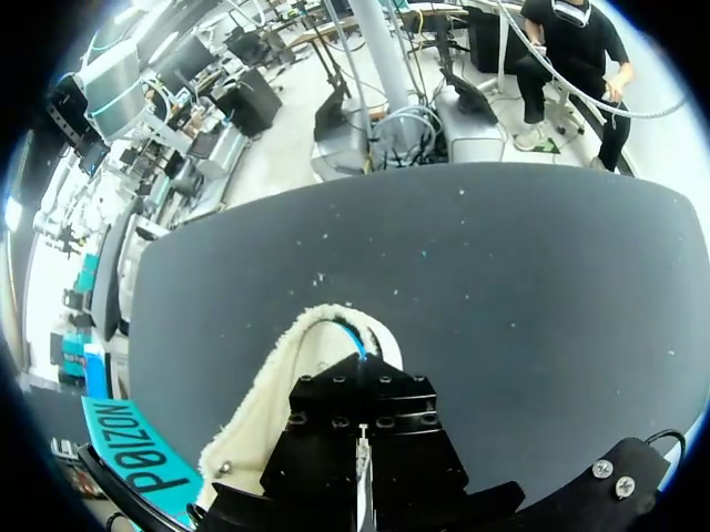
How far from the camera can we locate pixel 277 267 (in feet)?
0.712

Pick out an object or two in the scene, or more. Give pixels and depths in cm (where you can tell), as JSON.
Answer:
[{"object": "sneaker", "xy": [277, 389]}, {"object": "table", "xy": [499, 310], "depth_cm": 14.4}, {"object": "shoebox", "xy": [129, 450]}]

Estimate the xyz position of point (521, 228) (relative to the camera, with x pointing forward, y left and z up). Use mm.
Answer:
(153, -128, 35)

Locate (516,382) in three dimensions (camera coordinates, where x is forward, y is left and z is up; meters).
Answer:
(0.125, -0.109, -0.077)

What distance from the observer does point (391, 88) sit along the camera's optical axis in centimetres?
67.3

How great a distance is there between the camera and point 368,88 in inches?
55.19

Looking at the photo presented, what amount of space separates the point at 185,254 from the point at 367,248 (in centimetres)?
30.0

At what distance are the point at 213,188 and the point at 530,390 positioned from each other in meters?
2.054

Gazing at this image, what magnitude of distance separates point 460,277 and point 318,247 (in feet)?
0.402

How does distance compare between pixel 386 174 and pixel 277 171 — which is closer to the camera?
pixel 386 174

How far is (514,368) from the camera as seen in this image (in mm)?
129

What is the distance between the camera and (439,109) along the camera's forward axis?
0.777 m

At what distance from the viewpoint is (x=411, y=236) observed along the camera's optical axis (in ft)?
0.597

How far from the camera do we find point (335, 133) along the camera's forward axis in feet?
2.831

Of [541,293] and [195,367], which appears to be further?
[195,367]

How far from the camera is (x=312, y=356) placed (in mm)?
130

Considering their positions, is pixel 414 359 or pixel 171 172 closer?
pixel 414 359

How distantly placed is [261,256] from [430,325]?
17.7 cm
